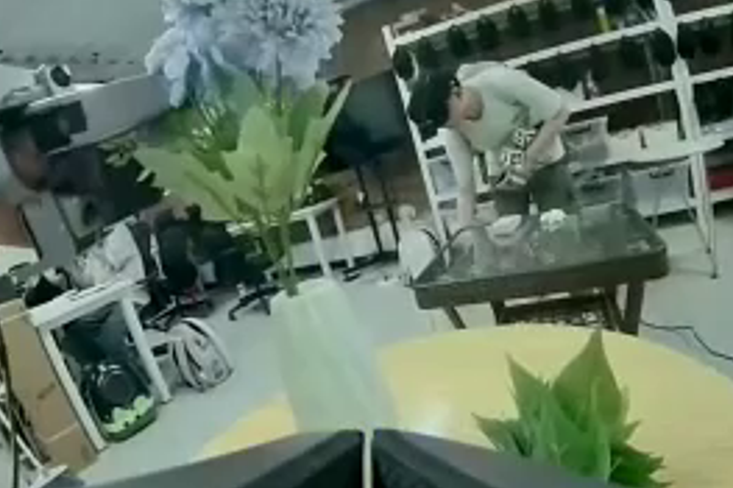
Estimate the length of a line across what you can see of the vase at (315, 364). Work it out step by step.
True size: about 6.6 cm
Endpoints: (279, 376), (375, 345)
Size in pixels = sqrt((375 - 279)^2 + (376 - 345)^2) = 101 px
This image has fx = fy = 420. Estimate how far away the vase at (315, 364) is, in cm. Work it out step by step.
Distance from the camera = focal length * true size / size in pixels = 420 * 6.6 / 101 = 27.4 cm
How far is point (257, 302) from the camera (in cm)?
409.9
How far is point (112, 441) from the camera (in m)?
1.889
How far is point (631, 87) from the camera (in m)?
2.705
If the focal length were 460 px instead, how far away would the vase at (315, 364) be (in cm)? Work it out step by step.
Distance from the camera = focal length * true size / size in pixels = 460 * 6.6 / 101 = 30.1 cm
